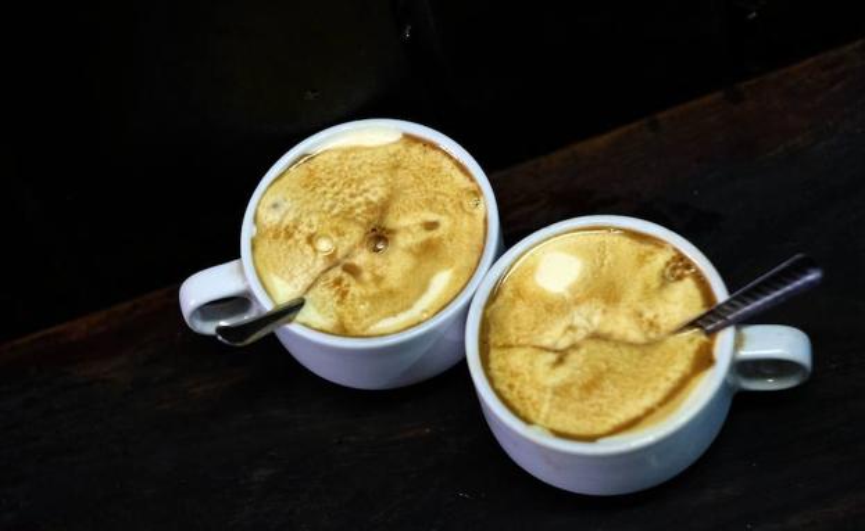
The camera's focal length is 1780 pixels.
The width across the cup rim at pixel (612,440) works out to 0.085 m.
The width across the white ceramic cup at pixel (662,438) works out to 0.087 m.
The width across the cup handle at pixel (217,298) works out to 0.025 m.
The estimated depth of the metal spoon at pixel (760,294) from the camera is 0.550 m.
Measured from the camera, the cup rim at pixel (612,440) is 0.557 m away.
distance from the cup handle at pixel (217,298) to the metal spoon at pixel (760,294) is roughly 0.189 m
